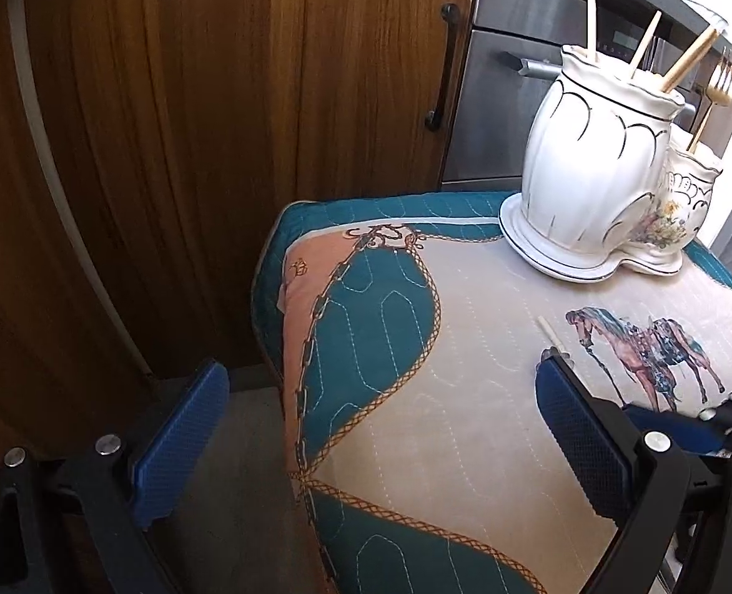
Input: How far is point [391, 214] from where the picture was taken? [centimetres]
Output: 27.8 centimetres
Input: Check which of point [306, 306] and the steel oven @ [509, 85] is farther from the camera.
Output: the steel oven @ [509, 85]
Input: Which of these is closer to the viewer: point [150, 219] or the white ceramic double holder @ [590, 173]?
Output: the white ceramic double holder @ [590, 173]
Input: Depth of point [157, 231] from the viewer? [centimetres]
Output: 40.0 centimetres
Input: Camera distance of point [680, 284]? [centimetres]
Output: 26.0 centimetres
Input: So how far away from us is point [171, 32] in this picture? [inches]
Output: 9.9 inches
